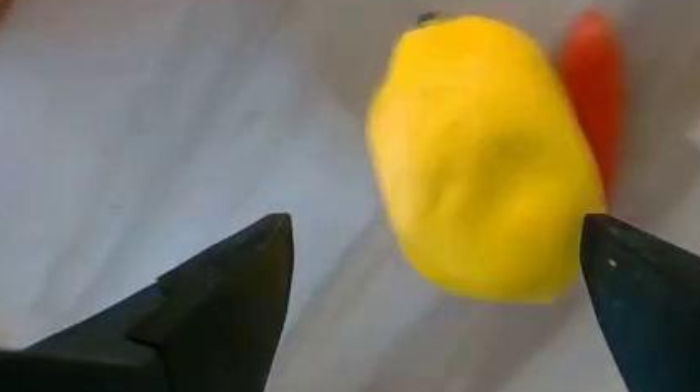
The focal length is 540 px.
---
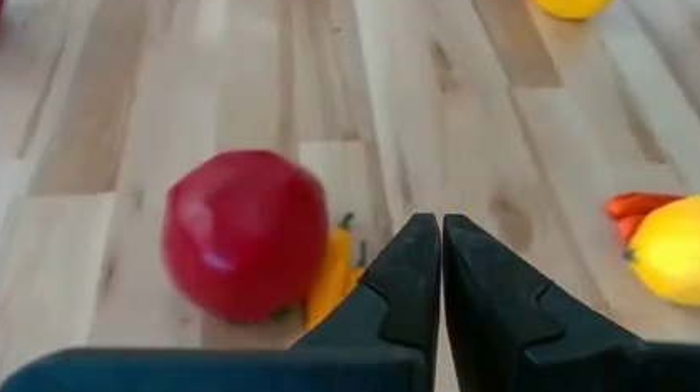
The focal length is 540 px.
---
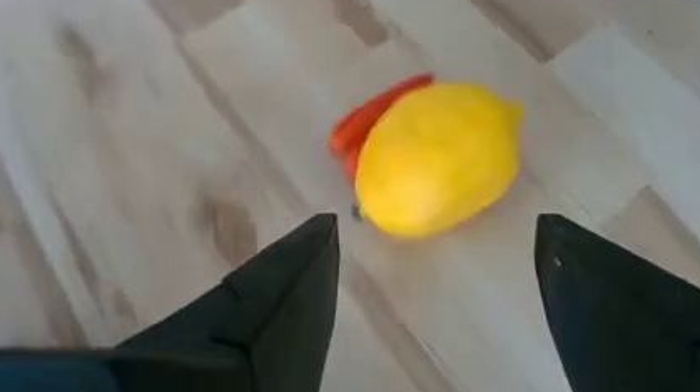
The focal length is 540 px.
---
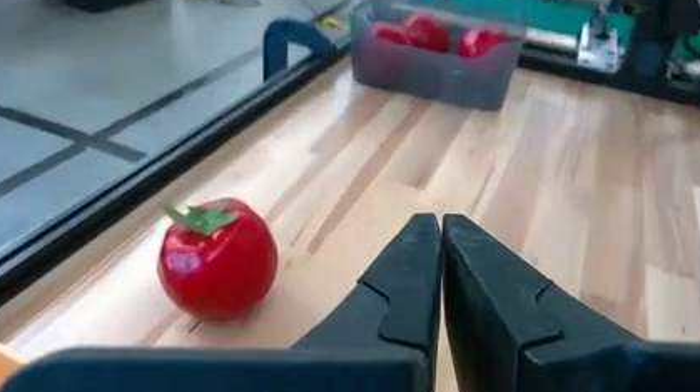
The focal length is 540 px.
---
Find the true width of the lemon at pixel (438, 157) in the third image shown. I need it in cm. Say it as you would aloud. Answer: six centimetres
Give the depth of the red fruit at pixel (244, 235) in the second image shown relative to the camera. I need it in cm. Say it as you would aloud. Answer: twenty centimetres
